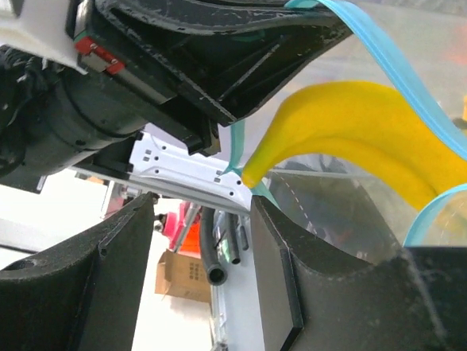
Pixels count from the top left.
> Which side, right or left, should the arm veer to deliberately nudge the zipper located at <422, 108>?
right
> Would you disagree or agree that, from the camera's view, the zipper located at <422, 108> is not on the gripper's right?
disagree
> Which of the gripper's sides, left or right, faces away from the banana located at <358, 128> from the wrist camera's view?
left
